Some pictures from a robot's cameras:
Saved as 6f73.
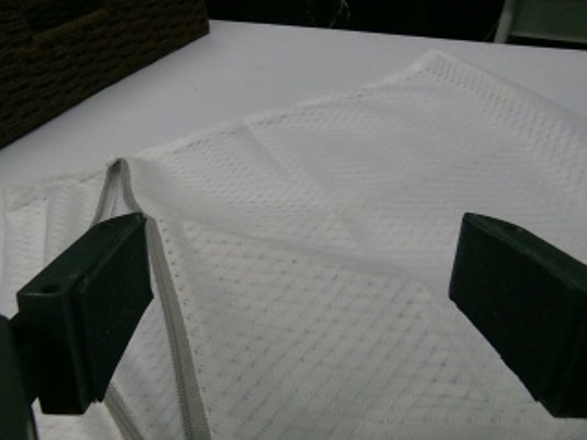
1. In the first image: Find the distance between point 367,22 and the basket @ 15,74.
They're about 157.7 cm apart.
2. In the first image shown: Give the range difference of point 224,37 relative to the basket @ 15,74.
Point 224,37 is farther by 16.1 cm.
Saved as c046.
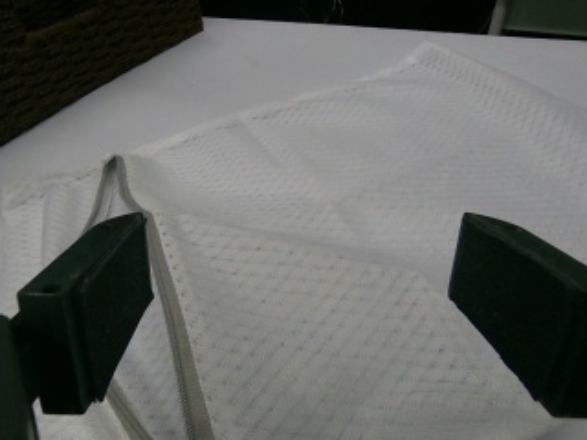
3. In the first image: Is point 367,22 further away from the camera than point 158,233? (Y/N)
Y
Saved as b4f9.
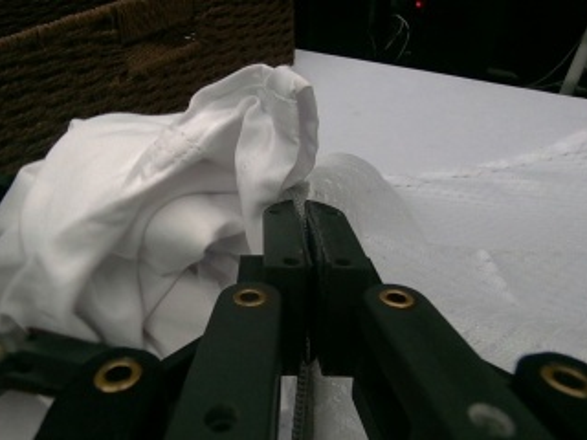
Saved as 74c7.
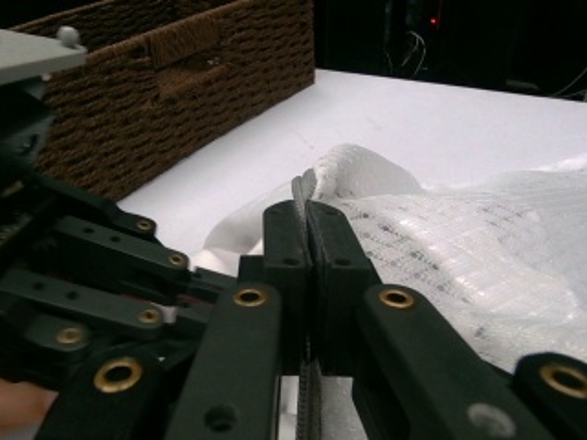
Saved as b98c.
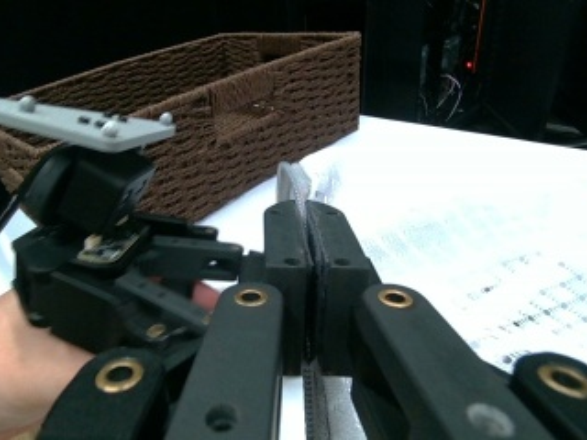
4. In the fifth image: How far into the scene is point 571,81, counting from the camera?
143.5 cm from the camera.
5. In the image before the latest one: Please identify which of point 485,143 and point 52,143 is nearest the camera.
Point 52,143 is closer to the camera.
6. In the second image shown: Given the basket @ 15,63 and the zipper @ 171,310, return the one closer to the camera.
That would be the zipper.
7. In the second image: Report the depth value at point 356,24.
166.2 cm.
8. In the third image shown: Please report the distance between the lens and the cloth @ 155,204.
Roughly 11.1 cm from the viewpoint.
